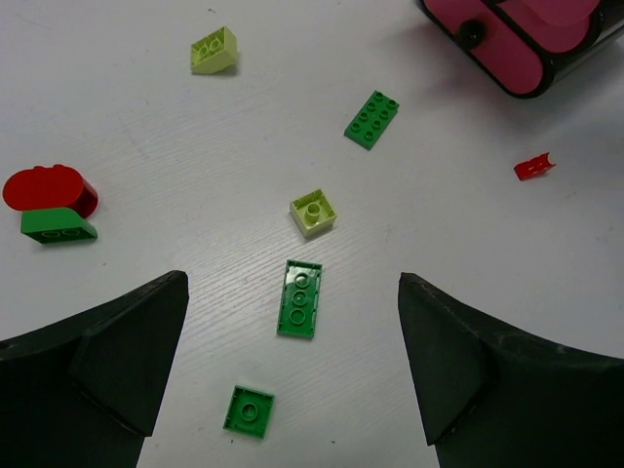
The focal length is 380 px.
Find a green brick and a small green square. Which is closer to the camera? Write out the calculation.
Green brick: pixel (380, 109), depth: about 40.4 cm
Small green square: pixel (250, 405), depth: about 29.9 cm
Depths: 29.9 < 40.4
Closer: small green square
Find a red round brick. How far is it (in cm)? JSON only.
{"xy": [40, 187], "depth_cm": 31.8}
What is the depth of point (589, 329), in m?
0.358
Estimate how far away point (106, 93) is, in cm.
38.8
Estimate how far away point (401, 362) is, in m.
0.332
